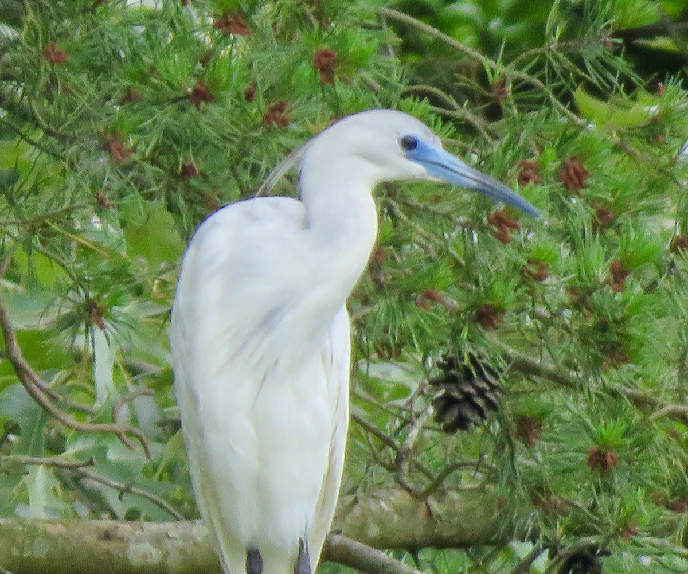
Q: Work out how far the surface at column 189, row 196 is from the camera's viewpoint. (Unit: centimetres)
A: 116.3 centimetres
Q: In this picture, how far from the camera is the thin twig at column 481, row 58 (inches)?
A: 46.8 inches
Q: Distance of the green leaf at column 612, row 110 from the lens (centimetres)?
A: 122.2 centimetres
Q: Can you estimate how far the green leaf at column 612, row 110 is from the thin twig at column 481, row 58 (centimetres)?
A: 10.0 centimetres
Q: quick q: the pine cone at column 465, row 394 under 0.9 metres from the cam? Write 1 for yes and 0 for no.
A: 0
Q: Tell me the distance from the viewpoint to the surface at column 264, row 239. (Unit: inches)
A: 48.0 inches
